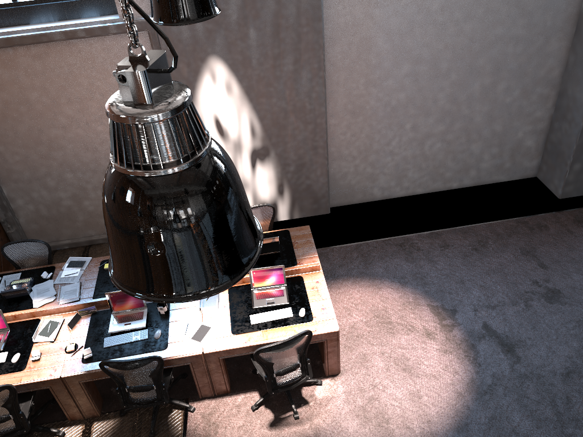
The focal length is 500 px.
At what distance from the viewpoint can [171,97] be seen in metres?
1.16

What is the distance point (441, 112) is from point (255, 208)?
10.1 ft

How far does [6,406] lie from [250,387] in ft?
7.61

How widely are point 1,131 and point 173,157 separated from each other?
20.8 feet

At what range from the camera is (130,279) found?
1.32 m

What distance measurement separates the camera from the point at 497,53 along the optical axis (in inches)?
268

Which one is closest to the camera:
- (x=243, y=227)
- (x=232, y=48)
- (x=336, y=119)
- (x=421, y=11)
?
(x=243, y=227)

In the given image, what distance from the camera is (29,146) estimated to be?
6614mm

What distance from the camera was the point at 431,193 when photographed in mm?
8040

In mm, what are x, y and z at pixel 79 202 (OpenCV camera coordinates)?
(-3028, -224, 7228)

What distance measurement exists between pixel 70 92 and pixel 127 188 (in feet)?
19.0

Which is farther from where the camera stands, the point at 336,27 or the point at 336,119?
the point at 336,119

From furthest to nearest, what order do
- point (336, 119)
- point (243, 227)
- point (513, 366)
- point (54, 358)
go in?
1. point (336, 119)
2. point (513, 366)
3. point (54, 358)
4. point (243, 227)

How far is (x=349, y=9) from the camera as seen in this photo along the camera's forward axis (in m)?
6.18

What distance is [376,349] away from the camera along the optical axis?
5.72 meters

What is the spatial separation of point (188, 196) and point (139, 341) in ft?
14.2

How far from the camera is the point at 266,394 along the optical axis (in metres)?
5.27

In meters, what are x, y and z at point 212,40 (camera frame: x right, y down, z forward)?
(-0.92, -2.06, 5.83)

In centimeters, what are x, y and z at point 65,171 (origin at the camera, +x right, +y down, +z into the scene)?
(-309, -64, 690)

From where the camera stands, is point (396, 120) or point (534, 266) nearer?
point (534, 266)

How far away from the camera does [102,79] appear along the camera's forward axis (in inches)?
245

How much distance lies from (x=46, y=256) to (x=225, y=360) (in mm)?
2555

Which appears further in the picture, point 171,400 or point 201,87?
point 201,87
